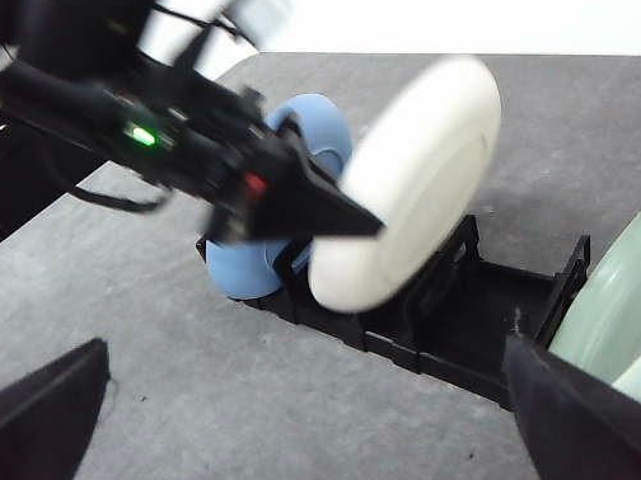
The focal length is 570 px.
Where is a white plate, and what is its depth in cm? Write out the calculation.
Location: (416, 169)
Endpoints: (322, 302), (489, 72)
Apparent size = sqrt((489 - 322)^2 + (302 - 72)^2) = 284 px
Real size ≈ 17.4 cm
Distance = focal length * real size / apparent size = 570 * 17.4 / 284 = 34.9 cm
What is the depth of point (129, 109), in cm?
29.4
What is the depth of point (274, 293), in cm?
53.3
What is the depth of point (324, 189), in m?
0.31
